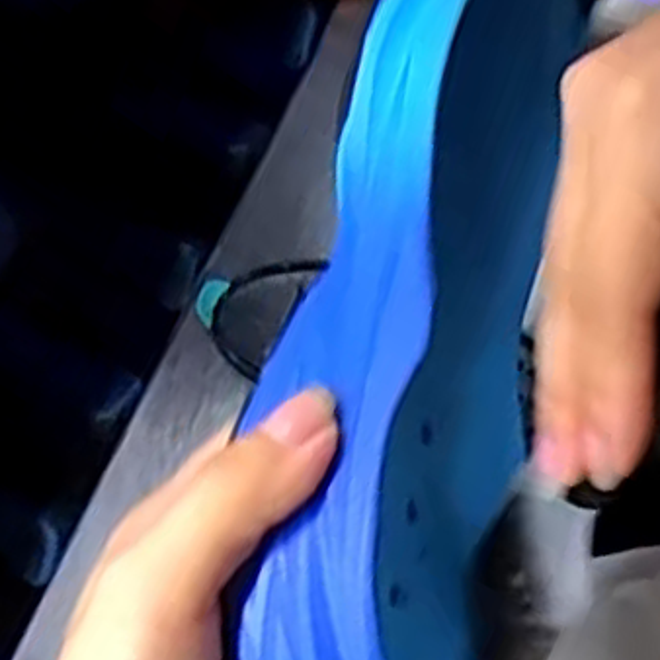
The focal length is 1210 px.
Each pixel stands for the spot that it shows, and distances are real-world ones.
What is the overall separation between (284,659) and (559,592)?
2.95 inches

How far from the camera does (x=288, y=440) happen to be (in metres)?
0.249

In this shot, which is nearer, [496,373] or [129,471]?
[496,373]

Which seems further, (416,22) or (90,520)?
(90,520)

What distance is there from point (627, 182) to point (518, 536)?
0.101 meters

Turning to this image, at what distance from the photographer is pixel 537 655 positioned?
28.6 centimetres

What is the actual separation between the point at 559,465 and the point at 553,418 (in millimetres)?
11

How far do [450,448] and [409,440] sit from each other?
0.017 meters

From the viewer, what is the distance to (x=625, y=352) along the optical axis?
0.798 ft

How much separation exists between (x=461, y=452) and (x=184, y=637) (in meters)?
0.112

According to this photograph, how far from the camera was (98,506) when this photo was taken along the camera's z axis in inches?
27.46

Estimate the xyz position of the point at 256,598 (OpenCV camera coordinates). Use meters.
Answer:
(-0.015, 0.055, 0.245)

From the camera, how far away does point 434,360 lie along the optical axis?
1.070 ft

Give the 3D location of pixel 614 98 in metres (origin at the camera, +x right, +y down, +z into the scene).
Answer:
(0.055, -0.045, 0.237)

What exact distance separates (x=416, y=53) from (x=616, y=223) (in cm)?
9.9

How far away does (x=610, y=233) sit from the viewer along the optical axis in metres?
0.238

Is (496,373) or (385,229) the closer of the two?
(385,229)

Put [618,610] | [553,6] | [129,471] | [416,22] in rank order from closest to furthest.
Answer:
1. [416,22]
2. [553,6]
3. [618,610]
4. [129,471]

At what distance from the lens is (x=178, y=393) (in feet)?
2.317

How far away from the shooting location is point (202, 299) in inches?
27.64

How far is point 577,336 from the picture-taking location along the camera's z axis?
0.252 meters

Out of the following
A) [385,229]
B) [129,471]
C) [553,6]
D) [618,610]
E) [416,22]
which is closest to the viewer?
[385,229]

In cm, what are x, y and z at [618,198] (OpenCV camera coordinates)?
(5.6, -2.6, 23.5)
